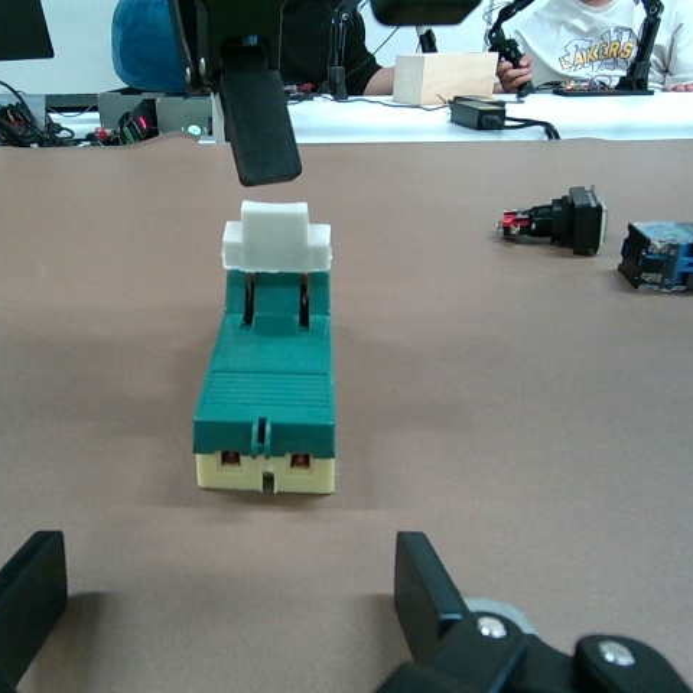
The z-distance from the camera to the switch at x=264, y=391 is 18.0cm.
Seen from the hand camera, aiming at the switch at x=264, y=391 calls for a shift up.
